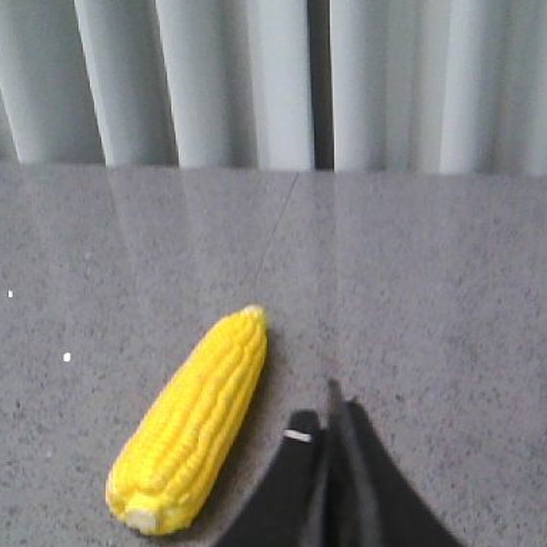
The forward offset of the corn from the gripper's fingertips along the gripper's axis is 9 inches.
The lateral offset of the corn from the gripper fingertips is 3 inches left.
